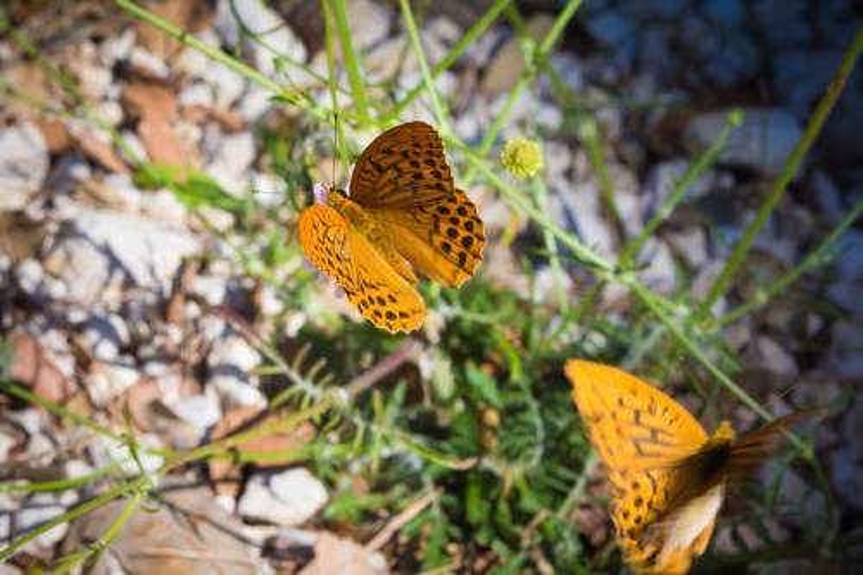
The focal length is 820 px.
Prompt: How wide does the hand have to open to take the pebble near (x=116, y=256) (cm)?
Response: 3.4

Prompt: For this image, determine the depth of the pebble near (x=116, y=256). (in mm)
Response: 304

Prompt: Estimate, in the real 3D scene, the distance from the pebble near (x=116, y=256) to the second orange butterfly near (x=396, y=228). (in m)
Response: 0.145

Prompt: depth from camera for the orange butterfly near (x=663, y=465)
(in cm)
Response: 18.1

